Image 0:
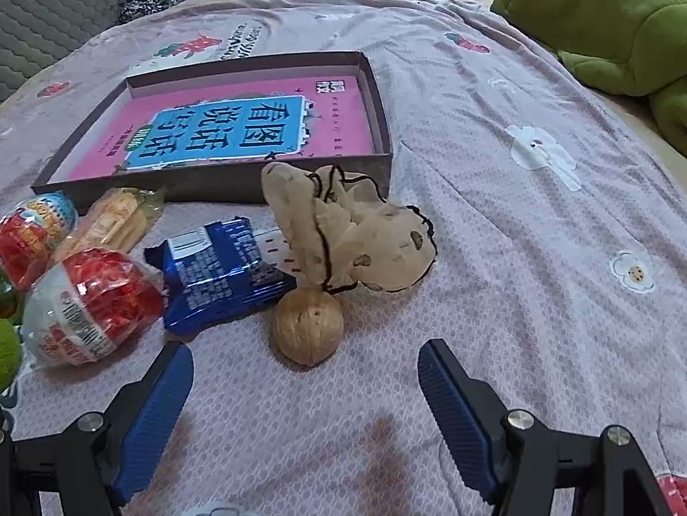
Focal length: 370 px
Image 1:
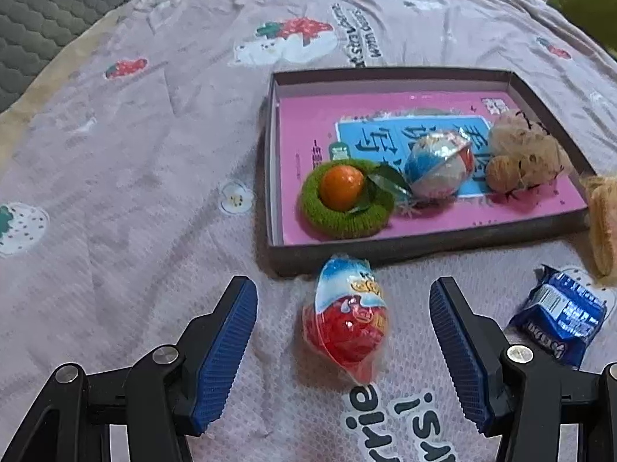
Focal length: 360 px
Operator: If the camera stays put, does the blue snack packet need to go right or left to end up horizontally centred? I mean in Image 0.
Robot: right
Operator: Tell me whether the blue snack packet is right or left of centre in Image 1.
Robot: right
